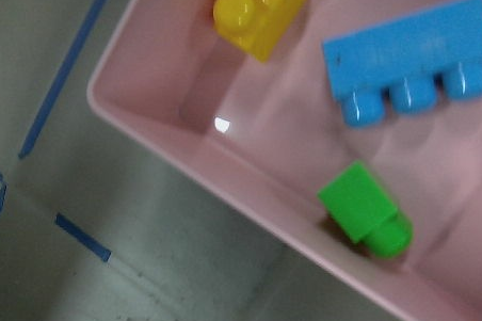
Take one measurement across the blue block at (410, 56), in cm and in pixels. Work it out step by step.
Physical size ≈ 5.6 cm
Edges: (400, 18), (425, 110)
Apparent size = sqrt((425 - 400)^2 + (110 - 18)^2) = 95 px
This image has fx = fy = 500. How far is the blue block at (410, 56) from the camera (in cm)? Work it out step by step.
Distance = focal length * physical size / apparent size = 500 * 5.6 / 95 = 29.5 cm
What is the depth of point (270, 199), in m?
0.315
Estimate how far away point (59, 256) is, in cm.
43.0
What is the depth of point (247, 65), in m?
0.359
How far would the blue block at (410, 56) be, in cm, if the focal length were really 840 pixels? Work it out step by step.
Distance = focal length * physical size / apparent size = 840 * 5.6 / 95 = 49.5 cm
